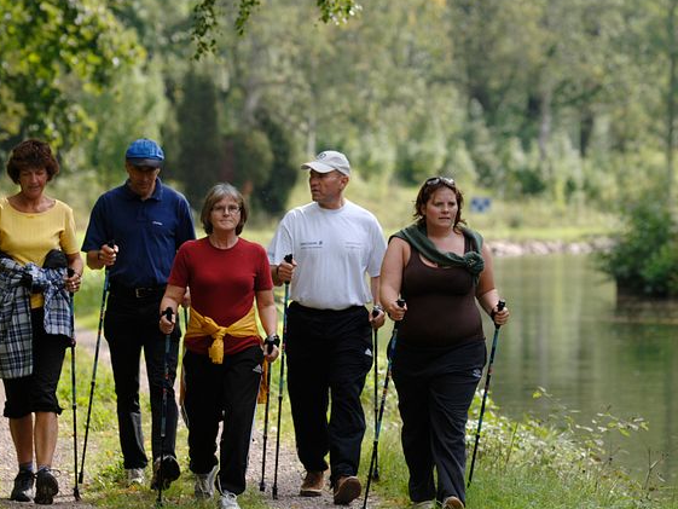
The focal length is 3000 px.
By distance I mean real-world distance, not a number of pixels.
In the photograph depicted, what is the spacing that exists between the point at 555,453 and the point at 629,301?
149 feet

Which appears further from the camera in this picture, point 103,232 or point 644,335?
point 644,335

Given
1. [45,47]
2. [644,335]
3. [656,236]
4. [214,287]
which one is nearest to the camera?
[214,287]

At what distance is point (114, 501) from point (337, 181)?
2340 millimetres

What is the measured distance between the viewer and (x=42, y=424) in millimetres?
17979

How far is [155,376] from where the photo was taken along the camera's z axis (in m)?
18.8

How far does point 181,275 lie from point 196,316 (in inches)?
9.8

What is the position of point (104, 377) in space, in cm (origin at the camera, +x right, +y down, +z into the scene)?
(-226, 119, 2896)

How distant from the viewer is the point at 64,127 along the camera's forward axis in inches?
1678

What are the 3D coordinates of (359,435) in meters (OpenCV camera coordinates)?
(0.13, 1.11, 18.45)

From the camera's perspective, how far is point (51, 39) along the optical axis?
1589 inches

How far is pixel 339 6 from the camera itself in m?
24.9

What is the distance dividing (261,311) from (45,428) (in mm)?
1572

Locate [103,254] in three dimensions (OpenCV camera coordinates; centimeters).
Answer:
(-141, 0, 1795)

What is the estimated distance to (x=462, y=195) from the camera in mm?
17674

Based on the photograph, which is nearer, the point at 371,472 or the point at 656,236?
the point at 371,472

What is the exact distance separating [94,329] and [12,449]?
20.2 m

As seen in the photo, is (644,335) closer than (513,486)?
No

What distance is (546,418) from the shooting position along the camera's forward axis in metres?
32.0

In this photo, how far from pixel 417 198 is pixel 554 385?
2129cm

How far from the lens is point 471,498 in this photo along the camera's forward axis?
17.9 m

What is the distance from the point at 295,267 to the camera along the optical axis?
18125 millimetres

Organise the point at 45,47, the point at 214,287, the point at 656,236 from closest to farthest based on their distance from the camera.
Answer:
1. the point at 214,287
2. the point at 45,47
3. the point at 656,236
